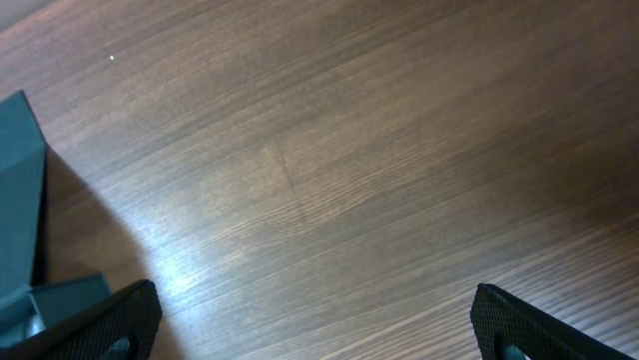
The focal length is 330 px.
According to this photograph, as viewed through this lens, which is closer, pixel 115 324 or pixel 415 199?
pixel 115 324

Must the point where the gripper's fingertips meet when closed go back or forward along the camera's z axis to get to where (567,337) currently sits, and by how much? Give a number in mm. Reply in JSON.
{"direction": "back", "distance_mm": 32}

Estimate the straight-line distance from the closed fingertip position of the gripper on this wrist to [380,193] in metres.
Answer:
0.244

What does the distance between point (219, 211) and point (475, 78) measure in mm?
301

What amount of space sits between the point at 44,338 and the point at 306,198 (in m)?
0.279

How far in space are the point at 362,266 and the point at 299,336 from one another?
0.312ft

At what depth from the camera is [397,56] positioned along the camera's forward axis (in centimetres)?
34.1

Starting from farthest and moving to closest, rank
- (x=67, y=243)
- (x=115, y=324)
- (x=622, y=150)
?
(x=67, y=243), (x=622, y=150), (x=115, y=324)

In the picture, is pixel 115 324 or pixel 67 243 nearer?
pixel 115 324

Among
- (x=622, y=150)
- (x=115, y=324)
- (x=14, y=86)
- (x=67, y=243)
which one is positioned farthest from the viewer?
(x=14, y=86)

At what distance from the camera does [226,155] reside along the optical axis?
1.149 ft

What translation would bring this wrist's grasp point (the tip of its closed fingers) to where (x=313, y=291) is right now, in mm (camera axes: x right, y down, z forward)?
(-3, 78, 232)

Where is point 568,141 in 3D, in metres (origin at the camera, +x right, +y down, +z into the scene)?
(0.247, -0.037, 0.314)

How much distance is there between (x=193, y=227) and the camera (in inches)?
13.63

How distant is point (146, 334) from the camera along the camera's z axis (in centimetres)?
8.8

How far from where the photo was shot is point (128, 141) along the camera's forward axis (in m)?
0.364

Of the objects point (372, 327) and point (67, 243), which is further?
point (67, 243)

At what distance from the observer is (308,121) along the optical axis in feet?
1.130

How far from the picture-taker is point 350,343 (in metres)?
0.318

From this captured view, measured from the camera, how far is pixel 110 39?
0.379 m

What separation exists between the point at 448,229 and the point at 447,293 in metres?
0.062

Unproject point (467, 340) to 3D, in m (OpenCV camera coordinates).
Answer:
(0.144, 0.154, 0.307)

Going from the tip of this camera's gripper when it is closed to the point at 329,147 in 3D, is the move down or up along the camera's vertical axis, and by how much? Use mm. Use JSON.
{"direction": "up", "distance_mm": 68}

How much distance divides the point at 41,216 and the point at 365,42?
414 mm

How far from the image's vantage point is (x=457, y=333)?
1.011 ft

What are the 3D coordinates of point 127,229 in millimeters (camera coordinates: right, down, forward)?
(-208, 55, 354)

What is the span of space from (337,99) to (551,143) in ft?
0.709
